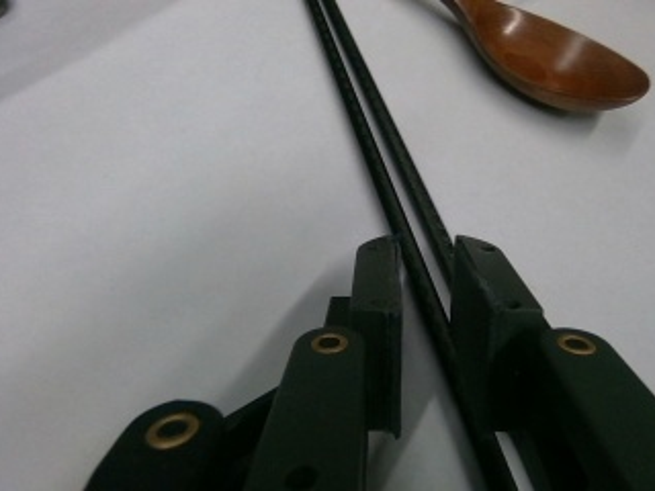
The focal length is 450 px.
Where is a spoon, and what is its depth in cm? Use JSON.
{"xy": [557, 66], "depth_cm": 15.5}
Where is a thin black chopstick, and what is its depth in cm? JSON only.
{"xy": [430, 307], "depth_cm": 9.8}
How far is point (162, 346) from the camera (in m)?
0.105
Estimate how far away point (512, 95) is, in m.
0.163
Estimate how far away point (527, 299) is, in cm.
7.6
